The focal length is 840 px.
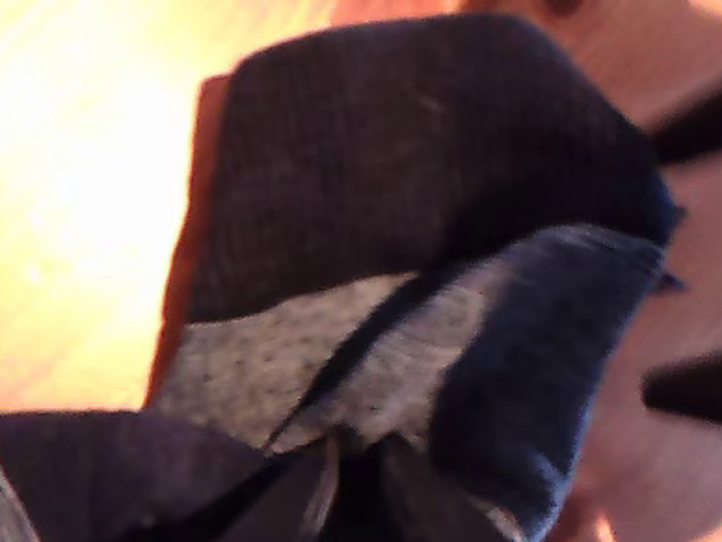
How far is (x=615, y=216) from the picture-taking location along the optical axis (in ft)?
0.411

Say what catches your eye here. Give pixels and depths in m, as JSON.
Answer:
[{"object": "dark grey-blue sock", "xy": [410, 192], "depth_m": 0.126}]

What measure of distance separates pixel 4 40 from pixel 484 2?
82 mm

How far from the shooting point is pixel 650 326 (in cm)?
17.2

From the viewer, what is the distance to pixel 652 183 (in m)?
0.125

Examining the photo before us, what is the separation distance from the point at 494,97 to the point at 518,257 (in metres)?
0.024

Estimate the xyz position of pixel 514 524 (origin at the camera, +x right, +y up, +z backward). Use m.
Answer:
(0.023, -0.038, -0.125)

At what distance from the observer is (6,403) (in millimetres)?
117

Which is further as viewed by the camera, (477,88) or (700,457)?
(700,457)

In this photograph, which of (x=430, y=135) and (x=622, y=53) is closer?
(x=430, y=135)

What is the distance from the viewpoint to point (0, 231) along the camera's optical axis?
0.117m

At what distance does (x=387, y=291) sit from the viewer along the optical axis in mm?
127

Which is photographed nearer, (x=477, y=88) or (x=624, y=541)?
(x=477, y=88)

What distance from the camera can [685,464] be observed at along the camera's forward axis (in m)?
0.176

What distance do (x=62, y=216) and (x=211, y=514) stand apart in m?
0.047

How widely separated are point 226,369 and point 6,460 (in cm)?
3.1

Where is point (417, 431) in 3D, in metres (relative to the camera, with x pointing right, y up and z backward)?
(0.009, -0.024, -0.127)

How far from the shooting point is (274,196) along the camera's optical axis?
0.406 feet
